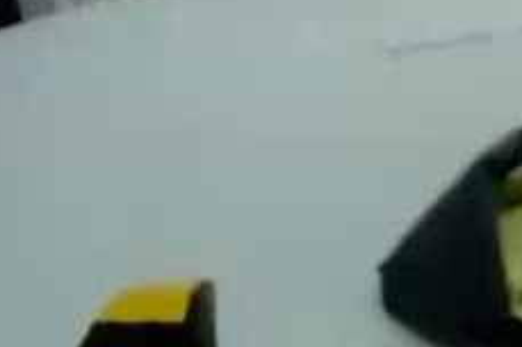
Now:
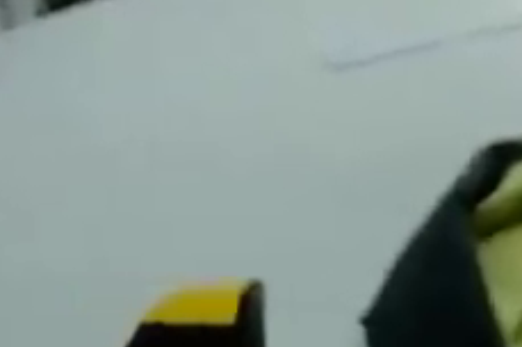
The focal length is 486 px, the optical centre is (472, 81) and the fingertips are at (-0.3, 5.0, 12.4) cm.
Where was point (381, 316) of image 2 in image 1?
[398, 267]
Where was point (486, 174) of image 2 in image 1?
[517, 148]
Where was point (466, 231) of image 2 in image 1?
[491, 198]
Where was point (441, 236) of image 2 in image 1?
[466, 200]
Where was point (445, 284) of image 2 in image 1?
[464, 244]
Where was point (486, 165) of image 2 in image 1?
[518, 140]
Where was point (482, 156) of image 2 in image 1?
[516, 133]
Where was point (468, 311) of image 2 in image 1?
[483, 271]
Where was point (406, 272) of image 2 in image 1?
[429, 231]
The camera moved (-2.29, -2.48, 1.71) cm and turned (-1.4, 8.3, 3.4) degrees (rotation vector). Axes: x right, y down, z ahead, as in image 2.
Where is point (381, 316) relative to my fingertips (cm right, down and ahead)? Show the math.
In image 1: (398, 267)
Lens distortion: too large to triangulate
Depth by eye ~ 23.4 cm
Right of the camera ~ -4.8 cm
Down from the camera ~ 12.5 cm
From the fingertips = (right, down, depth) - fingertips = (-4.8, 12.5, 23.4) - (-0.3, 5.0, 12.4) = (-4.5, 7.5, 11.0) cm
Is that point where the fingertips would close? no
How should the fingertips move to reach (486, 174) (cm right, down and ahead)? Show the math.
In image 1: (517, 148)
Lens distortion: small
With the camera's turn undone = (517, 148) rotated by (1.4, -8.3, -3.4) degrees = (450, 135)
Shift in y = 135 - 174 = -39 px
Pixels from centre = 135 - 81 = 54 px
Depth = (focal length * move down - pixels from centre * move ahead) / shift = (486 * (-2.48) - 54 * 1.71) / (-39) = (-1205.28 - 92.34) / (-39) = -1297.62 / (-39) = 33.3 cm
Right of the camera = (x - centre x) * depth / focal length = (486 - 472) * 33.3 / 486 = 1.0 cm
Down from the camera = (y - centre y) * depth / focal length = (174 - 81) * 33.3 / 486 = 6.4 cm
From the fingertips = (right, down, depth) - fingertips = (1.0, 6.4, 33.3) - (-0.3, 5.0, 12.4) = (1.3, 1.4, 20.9) cm
Is that point where the fingertips would close? no
